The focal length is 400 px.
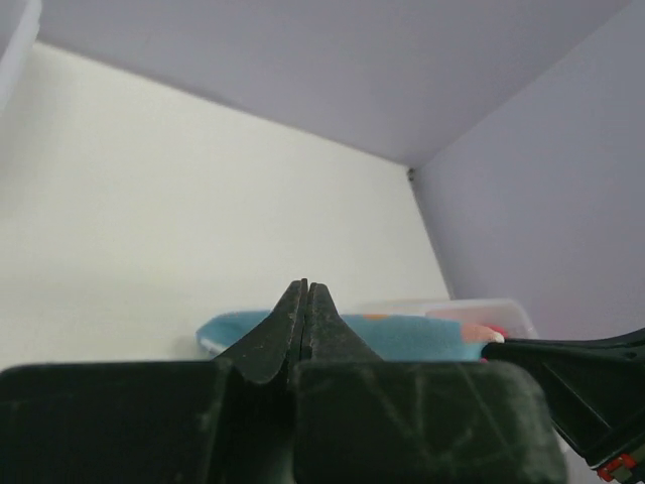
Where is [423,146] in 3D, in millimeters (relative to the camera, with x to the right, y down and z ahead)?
(231, -236, 921)

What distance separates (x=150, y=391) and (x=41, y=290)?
45.6 cm

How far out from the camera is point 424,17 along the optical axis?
612 mm

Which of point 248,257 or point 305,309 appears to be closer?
point 305,309

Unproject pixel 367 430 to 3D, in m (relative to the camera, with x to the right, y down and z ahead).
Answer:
(0.003, 0.014, 0.030)

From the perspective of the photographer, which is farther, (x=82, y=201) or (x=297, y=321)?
(x=82, y=201)

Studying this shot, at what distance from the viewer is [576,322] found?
0.700 metres

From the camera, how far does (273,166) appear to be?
2.256 ft

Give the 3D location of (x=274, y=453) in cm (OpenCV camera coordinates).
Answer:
(-0.8, 3.4, 6.4)

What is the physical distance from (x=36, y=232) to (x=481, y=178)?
2.638ft

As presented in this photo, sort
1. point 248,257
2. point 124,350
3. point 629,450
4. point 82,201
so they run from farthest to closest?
point 248,257
point 82,201
point 124,350
point 629,450

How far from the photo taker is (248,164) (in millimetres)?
654

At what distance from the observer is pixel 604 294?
0.671m

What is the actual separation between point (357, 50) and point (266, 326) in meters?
0.645

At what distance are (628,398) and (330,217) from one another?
53.6 centimetres

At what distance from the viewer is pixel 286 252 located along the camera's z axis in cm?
61.5

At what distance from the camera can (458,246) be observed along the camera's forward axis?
898 millimetres

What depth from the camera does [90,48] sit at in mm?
547

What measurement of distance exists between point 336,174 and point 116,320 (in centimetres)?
49.4

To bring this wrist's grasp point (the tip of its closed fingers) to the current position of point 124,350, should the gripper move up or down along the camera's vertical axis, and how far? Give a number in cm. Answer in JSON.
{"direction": "down", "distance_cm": 9.3}

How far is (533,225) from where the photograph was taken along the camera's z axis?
2.533ft

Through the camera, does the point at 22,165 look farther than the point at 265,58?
No

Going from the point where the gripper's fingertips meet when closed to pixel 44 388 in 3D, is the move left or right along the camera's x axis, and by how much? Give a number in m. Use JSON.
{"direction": "left", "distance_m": 0.017}

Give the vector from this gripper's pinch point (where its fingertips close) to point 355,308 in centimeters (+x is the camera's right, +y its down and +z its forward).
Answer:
(5.5, 8.3, 49.8)

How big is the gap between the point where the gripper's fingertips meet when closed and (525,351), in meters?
0.180

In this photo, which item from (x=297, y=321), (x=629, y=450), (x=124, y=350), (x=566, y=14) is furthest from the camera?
(x=566, y=14)

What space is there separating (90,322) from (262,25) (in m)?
0.459
